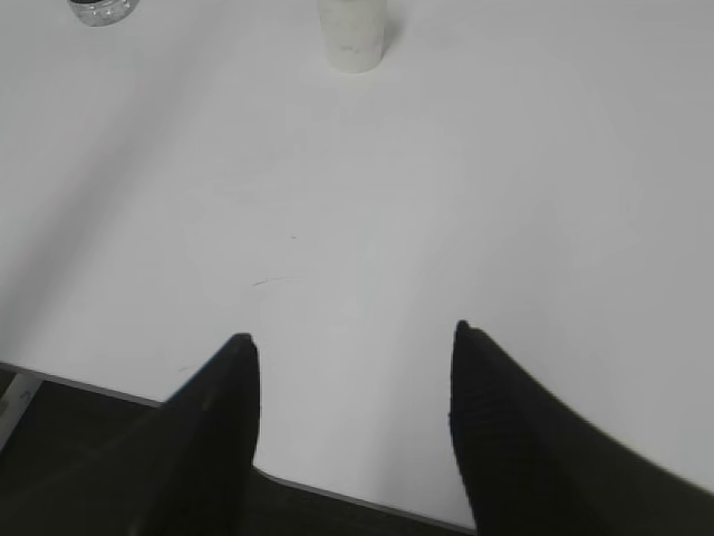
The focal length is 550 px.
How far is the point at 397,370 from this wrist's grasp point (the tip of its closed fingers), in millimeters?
232

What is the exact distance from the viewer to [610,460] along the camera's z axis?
0.073m

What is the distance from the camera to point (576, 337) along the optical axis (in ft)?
1.161

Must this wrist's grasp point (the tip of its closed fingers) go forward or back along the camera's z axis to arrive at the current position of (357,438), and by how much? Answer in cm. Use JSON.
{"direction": "forward", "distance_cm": 20.2}

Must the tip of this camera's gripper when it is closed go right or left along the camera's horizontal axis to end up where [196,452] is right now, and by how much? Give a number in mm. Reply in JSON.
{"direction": "left", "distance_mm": 21}

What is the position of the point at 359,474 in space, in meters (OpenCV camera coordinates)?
(0.000, 0.128, 0.312)

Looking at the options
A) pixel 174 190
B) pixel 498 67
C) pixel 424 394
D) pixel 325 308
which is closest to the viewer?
pixel 424 394

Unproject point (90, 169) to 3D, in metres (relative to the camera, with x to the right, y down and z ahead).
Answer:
(-0.224, -0.065, 0.461)

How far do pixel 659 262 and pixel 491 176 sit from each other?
13.4cm

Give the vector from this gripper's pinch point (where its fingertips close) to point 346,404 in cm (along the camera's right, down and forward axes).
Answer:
(-0.7, 7.1, 21.4)

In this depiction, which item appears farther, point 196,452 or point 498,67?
point 498,67

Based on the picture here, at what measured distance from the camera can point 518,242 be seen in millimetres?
398

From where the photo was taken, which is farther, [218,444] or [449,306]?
[449,306]

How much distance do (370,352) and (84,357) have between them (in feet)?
0.614

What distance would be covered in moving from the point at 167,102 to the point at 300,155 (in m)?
0.147

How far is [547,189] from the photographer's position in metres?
0.427

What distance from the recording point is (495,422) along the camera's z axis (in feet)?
0.302

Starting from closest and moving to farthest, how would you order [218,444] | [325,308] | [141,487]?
[141,487], [218,444], [325,308]

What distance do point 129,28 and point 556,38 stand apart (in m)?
0.436

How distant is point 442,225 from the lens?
41.1cm

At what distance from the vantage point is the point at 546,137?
0.459m

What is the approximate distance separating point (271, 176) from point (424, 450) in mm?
244

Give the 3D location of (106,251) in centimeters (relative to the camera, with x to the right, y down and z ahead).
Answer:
(-18.8, 0.3, 41.0)

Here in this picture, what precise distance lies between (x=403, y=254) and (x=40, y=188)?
0.301 m

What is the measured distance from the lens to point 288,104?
19.64 inches

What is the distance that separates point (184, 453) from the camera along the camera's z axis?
0.074 metres

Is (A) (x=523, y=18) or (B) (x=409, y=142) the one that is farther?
(A) (x=523, y=18)
